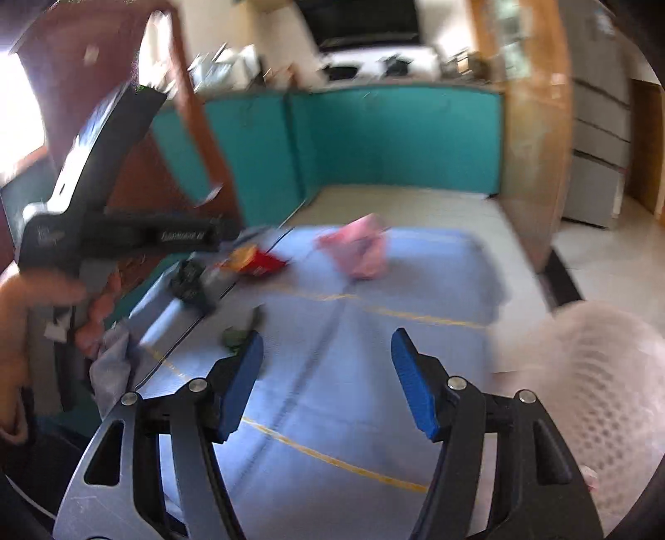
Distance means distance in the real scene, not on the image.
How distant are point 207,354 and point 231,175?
322 millimetres

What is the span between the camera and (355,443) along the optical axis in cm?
15.0

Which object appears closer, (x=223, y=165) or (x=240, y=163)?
(x=223, y=165)

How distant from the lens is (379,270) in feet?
0.968

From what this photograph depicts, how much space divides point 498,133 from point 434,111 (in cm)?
44.4

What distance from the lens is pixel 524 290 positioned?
78.7 cm

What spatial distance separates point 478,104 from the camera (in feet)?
3.716

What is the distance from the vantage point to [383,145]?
1.515 metres

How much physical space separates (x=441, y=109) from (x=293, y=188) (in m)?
1.057

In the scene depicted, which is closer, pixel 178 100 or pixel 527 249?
pixel 178 100

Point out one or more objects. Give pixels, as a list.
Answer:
- white mesh basket (599,374)

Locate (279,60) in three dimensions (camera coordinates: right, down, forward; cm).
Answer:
(-44.3, -187.9, 170.0)

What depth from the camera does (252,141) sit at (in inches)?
40.33

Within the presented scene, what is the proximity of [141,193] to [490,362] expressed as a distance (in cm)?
44.5

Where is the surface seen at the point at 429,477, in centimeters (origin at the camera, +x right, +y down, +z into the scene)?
(6.5, 13.5, 11.6)

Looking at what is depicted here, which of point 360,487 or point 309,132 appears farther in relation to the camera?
point 309,132

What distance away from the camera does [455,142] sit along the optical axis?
1.336 meters

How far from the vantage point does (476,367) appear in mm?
178
